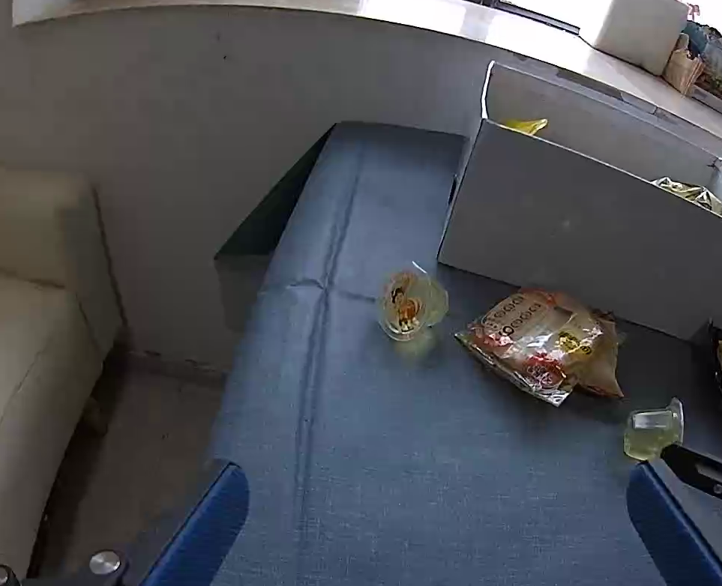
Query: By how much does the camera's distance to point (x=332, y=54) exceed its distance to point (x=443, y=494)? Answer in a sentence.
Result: From the viewpoint, point (x=332, y=54) is farther than point (x=443, y=494) by approximately 271 millimetres.
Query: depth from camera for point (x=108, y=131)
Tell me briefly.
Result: The depth at point (x=108, y=131) is 574 millimetres.
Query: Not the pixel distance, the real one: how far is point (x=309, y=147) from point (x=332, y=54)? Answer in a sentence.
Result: Point (x=332, y=54) lies at a distance from point (x=309, y=147) of about 128 millimetres.
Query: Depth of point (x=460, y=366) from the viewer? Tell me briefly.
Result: Measured from the camera, point (x=460, y=366) is 281 millimetres away.
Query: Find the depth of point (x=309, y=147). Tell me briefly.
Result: The image puts point (x=309, y=147) at a depth of 571 millimetres.
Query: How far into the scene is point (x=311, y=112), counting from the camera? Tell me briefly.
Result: The distance between the lens and point (x=311, y=112) is 539 millimetres.
